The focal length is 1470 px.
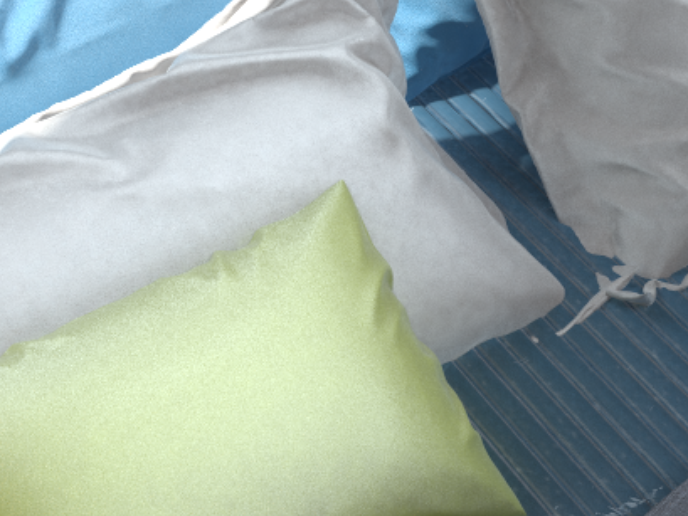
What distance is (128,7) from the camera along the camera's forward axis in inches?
57.0

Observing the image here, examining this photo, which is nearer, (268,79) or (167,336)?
(167,336)

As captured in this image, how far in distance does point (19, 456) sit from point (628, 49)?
2.38 ft

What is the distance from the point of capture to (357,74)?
1.37 m

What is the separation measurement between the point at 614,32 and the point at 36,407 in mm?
687

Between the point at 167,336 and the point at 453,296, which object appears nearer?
the point at 167,336

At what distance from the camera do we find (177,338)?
1.19m

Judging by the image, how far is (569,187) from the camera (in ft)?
5.06

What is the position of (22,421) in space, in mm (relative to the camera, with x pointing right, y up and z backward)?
(-250, -127, -1149)

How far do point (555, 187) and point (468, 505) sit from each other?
0.41m

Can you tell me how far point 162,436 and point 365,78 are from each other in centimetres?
41

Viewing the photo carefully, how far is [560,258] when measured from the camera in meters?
1.53

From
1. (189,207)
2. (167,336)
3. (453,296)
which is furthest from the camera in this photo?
(453,296)

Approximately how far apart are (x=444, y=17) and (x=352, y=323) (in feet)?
1.69

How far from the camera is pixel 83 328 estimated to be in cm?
121

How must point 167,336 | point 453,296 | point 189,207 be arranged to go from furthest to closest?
point 453,296 → point 189,207 → point 167,336

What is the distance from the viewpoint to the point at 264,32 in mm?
1385

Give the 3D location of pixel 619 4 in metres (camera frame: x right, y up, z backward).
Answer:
(0.27, 0.25, -1.46)

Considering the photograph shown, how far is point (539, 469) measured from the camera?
4.48 feet

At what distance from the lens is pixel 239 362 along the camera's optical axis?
1189 mm

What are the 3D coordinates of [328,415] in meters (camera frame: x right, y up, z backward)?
(-0.01, -0.12, -1.20)

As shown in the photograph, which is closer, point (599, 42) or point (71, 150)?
point (71, 150)

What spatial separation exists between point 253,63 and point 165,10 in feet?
0.56
